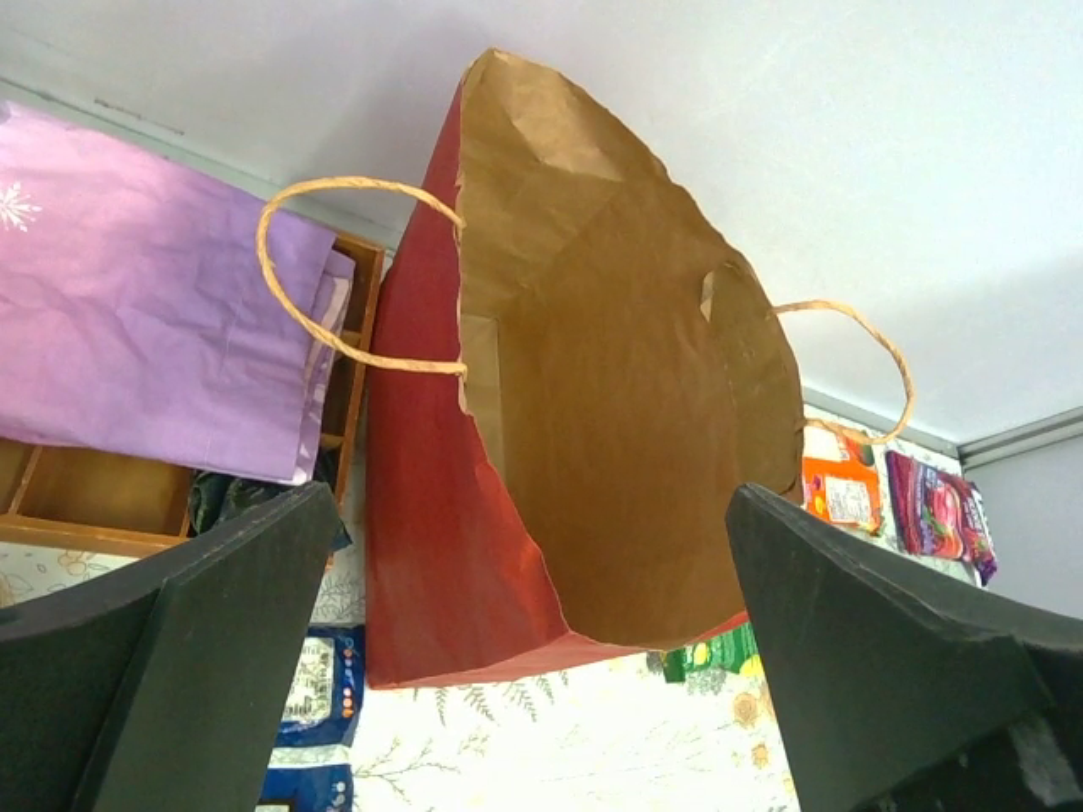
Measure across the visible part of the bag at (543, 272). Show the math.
Actual size ≈ 34.0 cm
Endpoints: (486, 52), (641, 650)
Apparent size = sqrt((641 - 486)^2 + (650 - 52)^2) = 618 px
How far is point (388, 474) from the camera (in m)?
0.405
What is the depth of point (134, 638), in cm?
7.8
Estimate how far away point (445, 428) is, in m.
0.302
